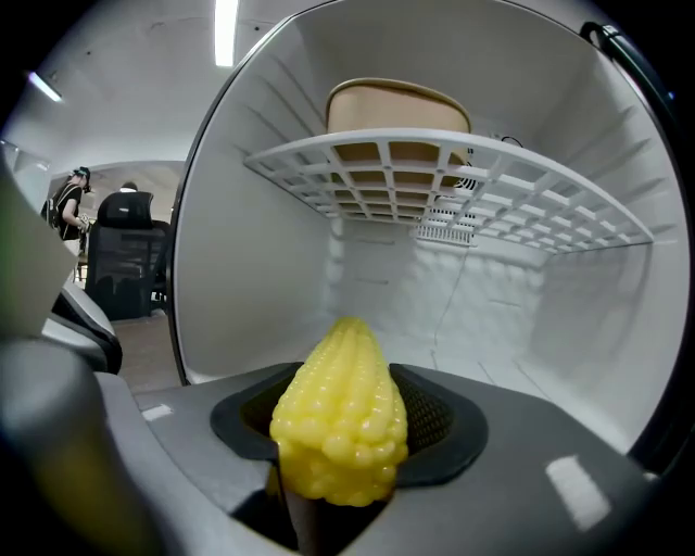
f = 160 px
Checking: how far is point (392,306) from my camera right now? Answer: 25.3 cm
In terms of depth, which comes first from the camera: point (331,261) or point (295,291)? Answer: point (295,291)
How far away does point (420,201) sit from the point where this was shot? Answer: 13.4 cm
I'd like to know which is nearer the camera: point (501,292) or point (414,209). Answer: point (414,209)
Camera-to-point (405,251) range? Answer: 24.4 cm
Find the real distance, not the image one, between point (295,291) and point (405,251). Answer: 17.3 cm
